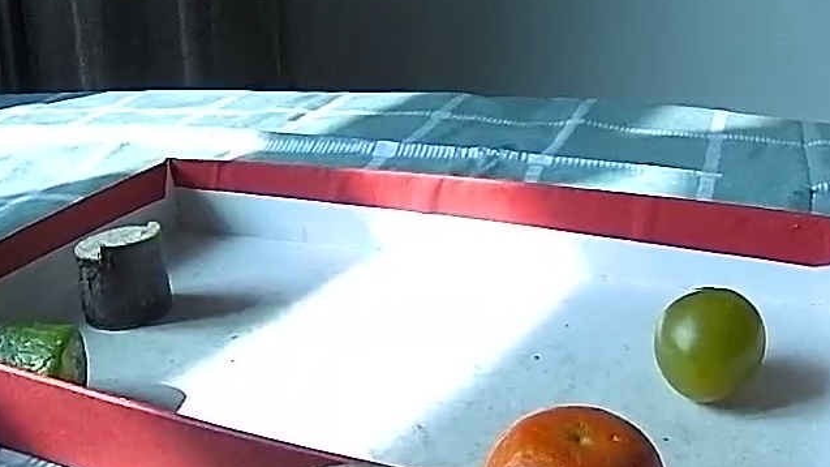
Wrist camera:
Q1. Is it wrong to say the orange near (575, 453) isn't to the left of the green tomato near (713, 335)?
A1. yes

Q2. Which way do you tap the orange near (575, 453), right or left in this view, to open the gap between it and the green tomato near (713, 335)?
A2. left

